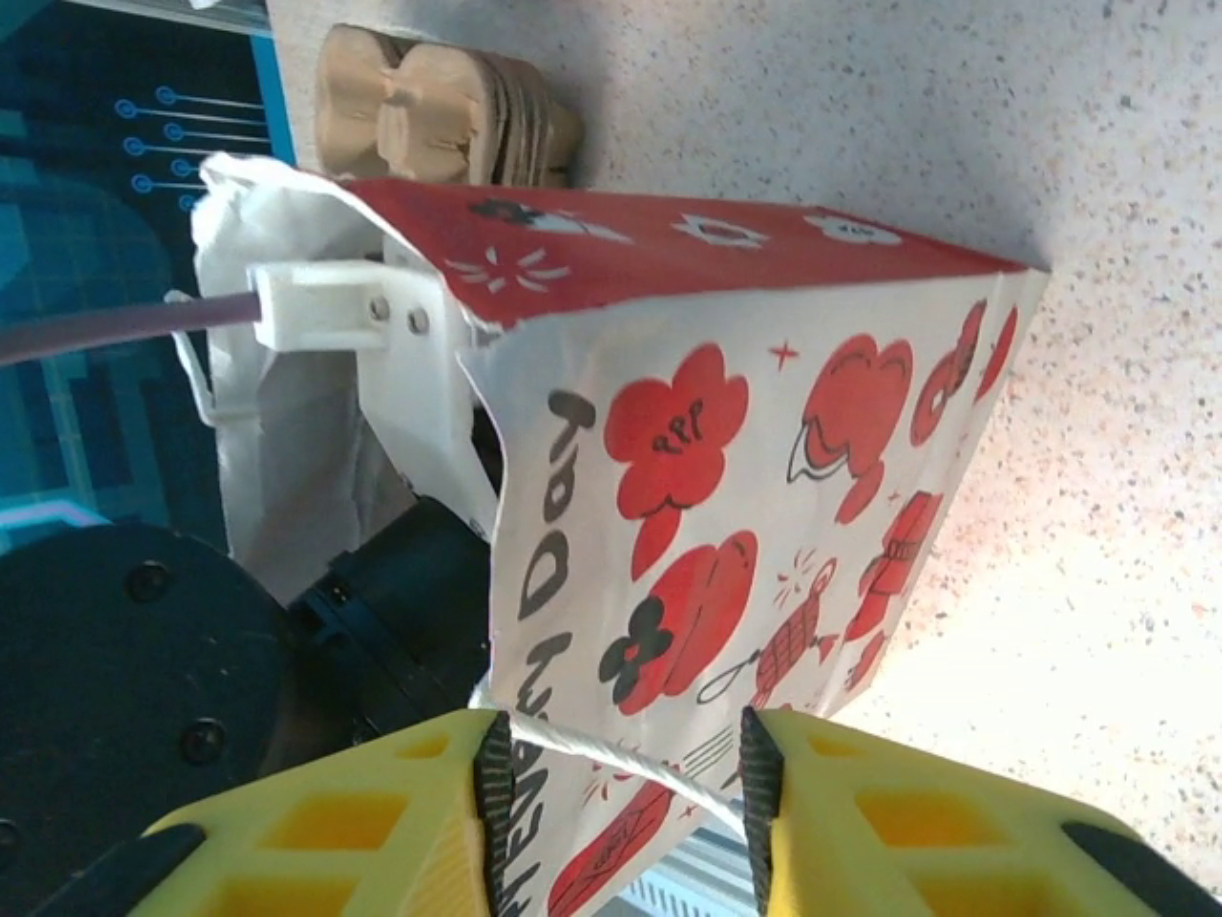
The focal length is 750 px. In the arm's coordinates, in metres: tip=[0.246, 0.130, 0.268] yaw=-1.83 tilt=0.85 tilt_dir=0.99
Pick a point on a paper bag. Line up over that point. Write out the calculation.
Paper bag: at (739, 396)
Where the gripper would land: (1156, 450)
Error right in the image ≈ -0.037 m
Error up in the image ≈ 0.034 m
Image right, in the arm's axes = (cos(yaw), sin(yaw)) = (cos(-1.83), sin(-1.83)) = (-0.256, -0.967)
Image up, in the arm's axes = (-sin(yaw), cos(yaw)) = (0.967, -0.256)
Move = error right · image right + error up · image up = -0.037 · (-0.256, -0.967) + 0.034 · (0.967, -0.256) = (0.042, 0.027) m
New position = tip + move = (0.246, 0.130) + (0.042, 0.027) = (0.288, 0.157) m
Distance to move = √(0.042² + 0.027²) = 0.050 m
Lined up already (within 0.02 m)? 0.050 ≥ 0.02, so no
